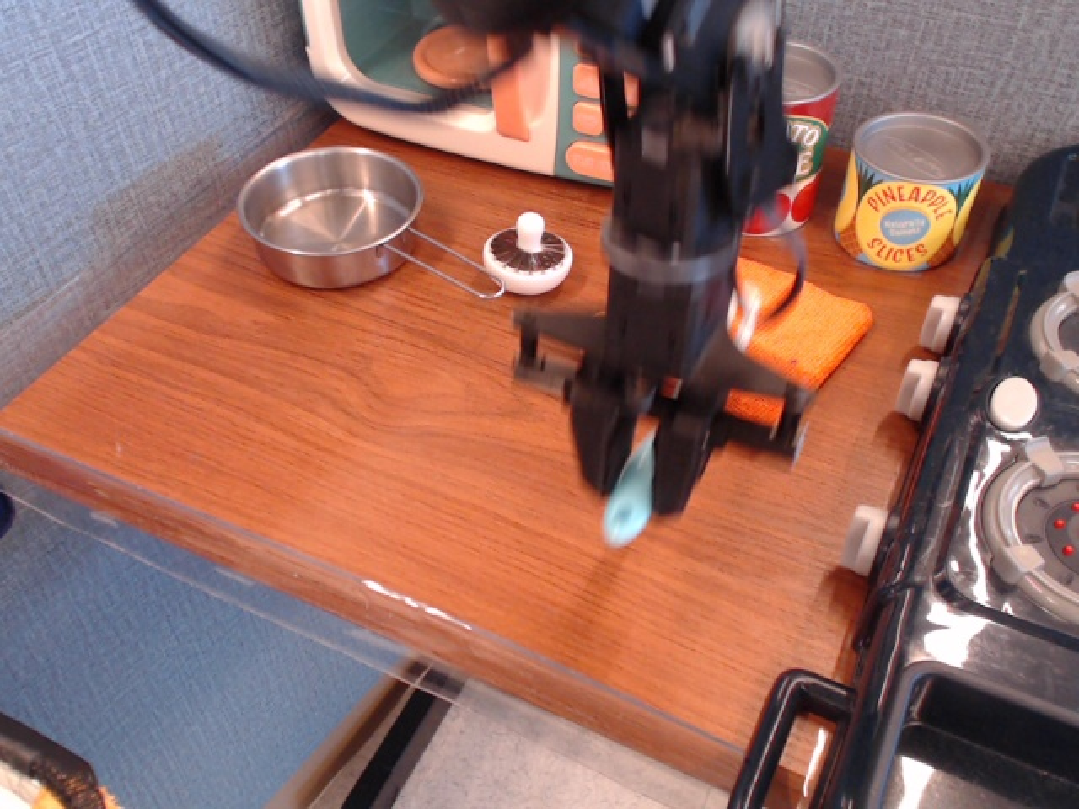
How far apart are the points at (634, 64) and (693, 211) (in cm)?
6.4
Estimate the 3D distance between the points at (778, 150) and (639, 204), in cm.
4.1
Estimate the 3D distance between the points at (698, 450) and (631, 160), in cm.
10.1
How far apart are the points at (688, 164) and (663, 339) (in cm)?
6.3
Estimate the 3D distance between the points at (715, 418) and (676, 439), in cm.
1.4
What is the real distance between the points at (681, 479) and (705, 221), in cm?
9.8
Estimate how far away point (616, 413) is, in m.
0.349
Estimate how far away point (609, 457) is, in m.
0.367
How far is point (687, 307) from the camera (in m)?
0.308
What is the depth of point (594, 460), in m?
0.364
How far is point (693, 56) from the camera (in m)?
0.239
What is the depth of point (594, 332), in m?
0.346
